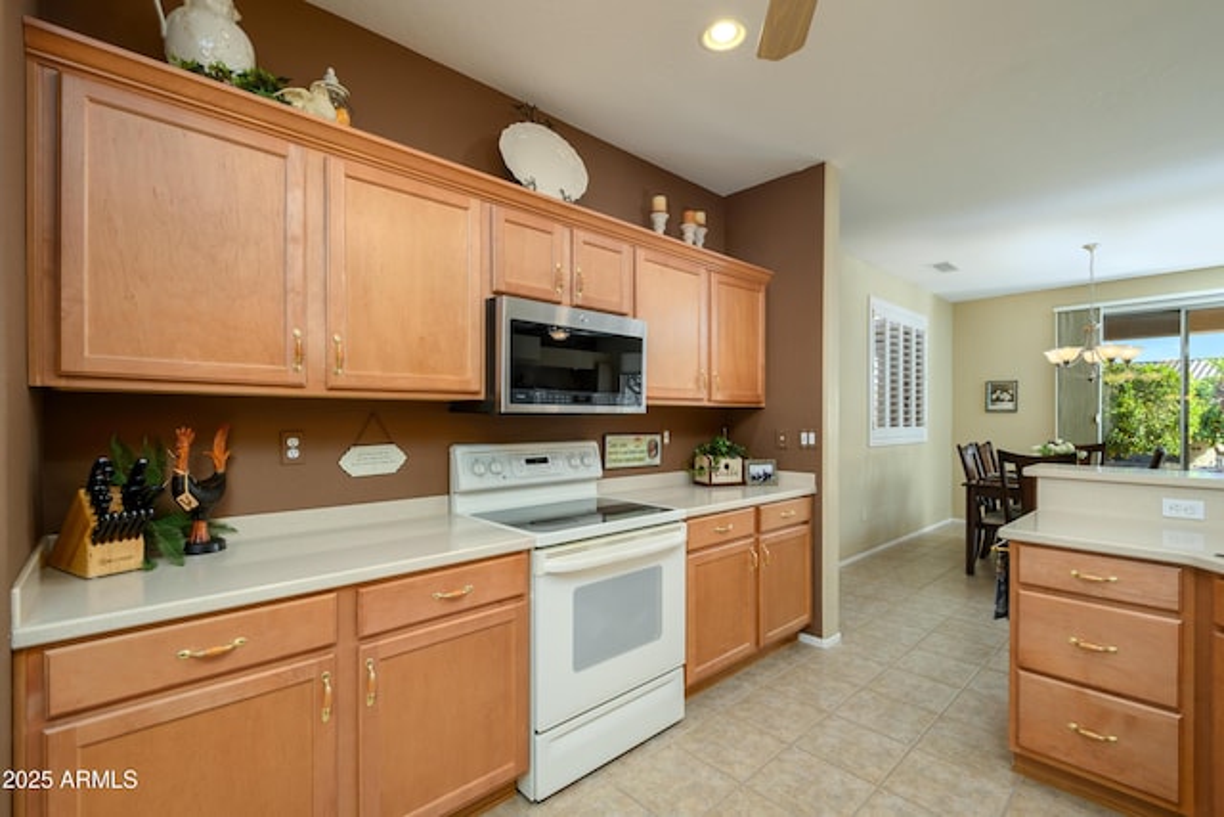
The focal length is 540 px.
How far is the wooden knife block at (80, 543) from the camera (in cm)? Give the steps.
Endpoints: (61, 525), (144, 562)
Physical size ≈ 22.5 cm
Apparent size = √((144 − 61)² + (562 − 525)²) = 91 px
Depth = focal length × physical size ÷ apparent size = 540 × 22.5 ÷ 91 = 133.5 cm
